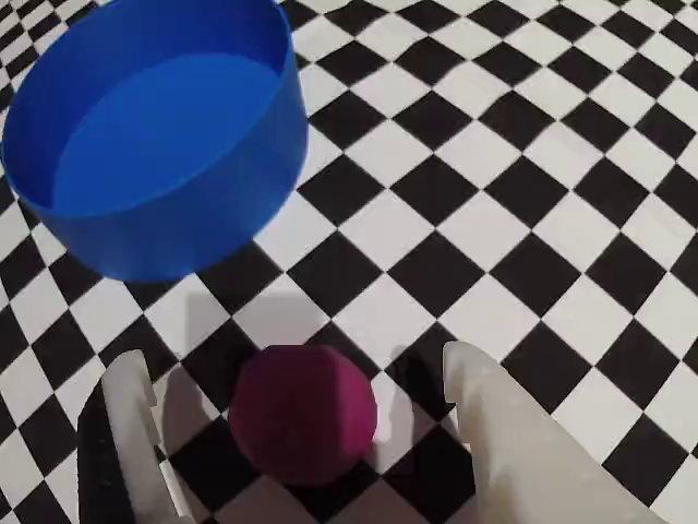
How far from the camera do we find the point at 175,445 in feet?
0.470

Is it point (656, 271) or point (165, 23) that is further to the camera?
point (165, 23)

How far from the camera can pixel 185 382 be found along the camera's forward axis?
152 millimetres

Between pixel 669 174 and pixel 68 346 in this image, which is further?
pixel 669 174

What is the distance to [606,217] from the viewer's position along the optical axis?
0.173 meters

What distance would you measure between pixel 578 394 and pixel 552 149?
8.0 cm

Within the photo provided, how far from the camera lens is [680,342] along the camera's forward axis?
15.4cm

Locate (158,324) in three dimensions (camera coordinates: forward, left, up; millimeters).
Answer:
(160, 67, -19)

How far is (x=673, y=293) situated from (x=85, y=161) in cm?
20.3

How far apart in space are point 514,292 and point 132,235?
0.342 ft

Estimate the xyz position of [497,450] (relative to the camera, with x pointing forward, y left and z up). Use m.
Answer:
(0.083, -0.016, -0.028)

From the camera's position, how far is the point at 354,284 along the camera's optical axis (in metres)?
0.165

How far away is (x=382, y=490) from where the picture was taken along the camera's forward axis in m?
0.138

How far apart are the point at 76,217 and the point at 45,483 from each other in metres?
0.081

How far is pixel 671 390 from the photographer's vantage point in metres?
0.148

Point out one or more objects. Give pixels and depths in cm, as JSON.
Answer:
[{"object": "checkered tabletop", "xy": [525, 174], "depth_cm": 18.1}, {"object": "small magenta-pink ball", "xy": [302, 413], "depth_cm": 12.3}, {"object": "round blue plastic box", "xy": [159, 131], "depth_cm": 19.3}]

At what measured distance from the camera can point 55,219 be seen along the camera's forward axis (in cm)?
13.7

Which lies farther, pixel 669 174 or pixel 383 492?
pixel 669 174
